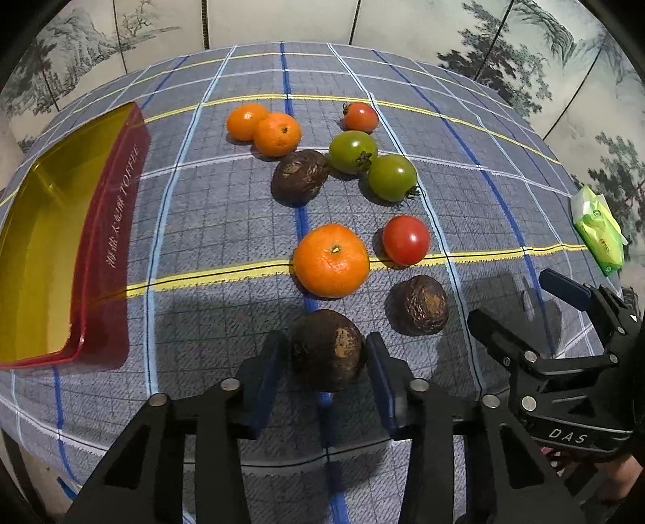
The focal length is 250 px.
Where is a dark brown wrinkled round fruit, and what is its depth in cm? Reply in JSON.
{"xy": [327, 357], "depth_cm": 10.2}
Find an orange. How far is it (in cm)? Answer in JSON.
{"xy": [330, 259], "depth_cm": 11.9}
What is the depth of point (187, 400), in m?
0.069
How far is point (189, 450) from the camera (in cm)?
9.5
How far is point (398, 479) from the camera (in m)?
0.100
